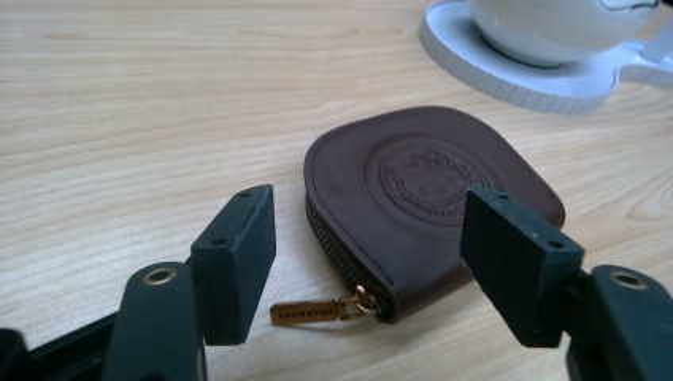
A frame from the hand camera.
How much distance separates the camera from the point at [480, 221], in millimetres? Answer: ~93 millimetres.
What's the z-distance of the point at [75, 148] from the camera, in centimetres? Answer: ~16.2 centimetres.
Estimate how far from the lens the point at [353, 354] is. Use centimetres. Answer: ~12.5 centimetres.
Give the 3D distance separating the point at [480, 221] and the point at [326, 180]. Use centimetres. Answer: ~6.7 centimetres.
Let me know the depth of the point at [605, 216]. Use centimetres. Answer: ~19.5 centimetres.
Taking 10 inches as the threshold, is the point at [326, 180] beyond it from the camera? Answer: No.
